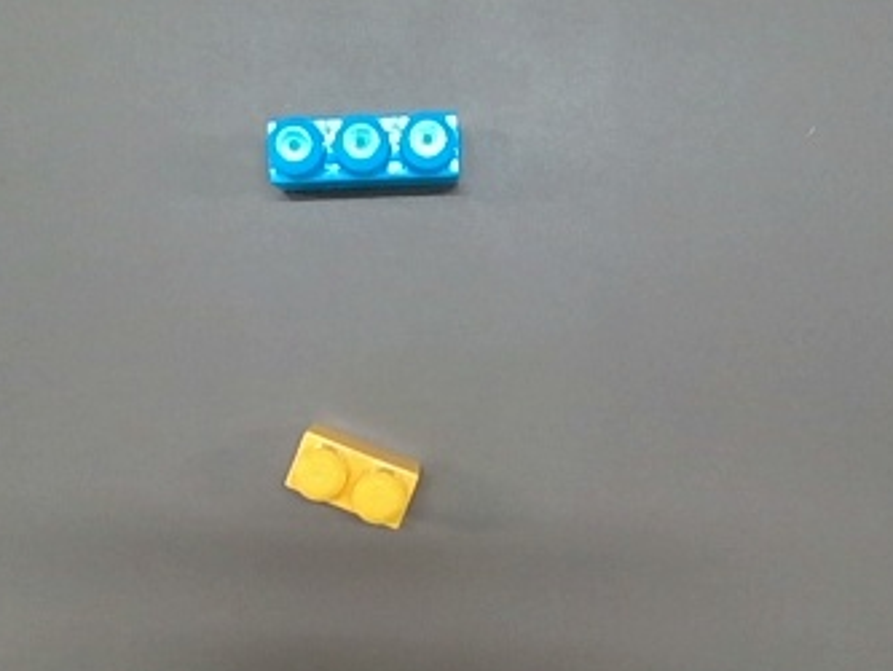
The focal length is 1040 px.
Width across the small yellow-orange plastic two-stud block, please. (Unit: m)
0.037
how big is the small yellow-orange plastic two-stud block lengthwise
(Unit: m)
0.062
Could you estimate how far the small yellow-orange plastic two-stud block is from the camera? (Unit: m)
0.520
